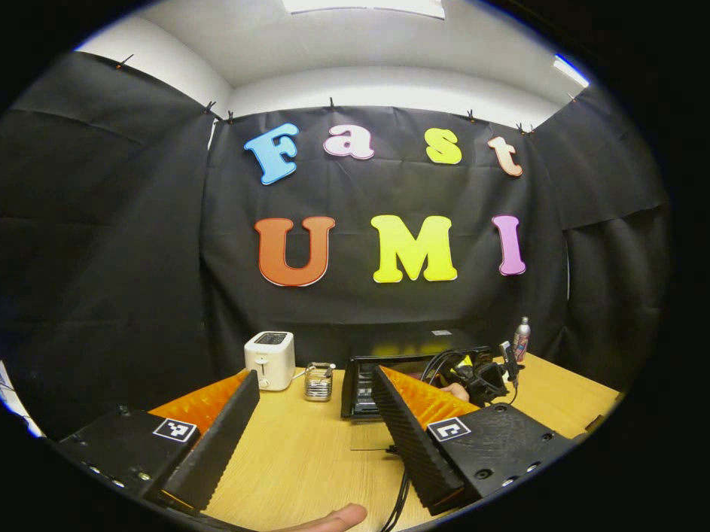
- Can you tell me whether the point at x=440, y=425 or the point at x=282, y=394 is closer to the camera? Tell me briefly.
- That would be the point at x=440, y=425.
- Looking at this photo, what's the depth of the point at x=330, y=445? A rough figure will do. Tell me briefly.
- That's 34 centimetres.
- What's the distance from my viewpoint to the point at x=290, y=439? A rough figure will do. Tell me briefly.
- About 34 centimetres from the camera.
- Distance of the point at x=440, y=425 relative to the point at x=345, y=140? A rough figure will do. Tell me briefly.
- Around 112 centimetres.
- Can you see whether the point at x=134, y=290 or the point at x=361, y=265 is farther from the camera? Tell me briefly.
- I think the point at x=361, y=265.
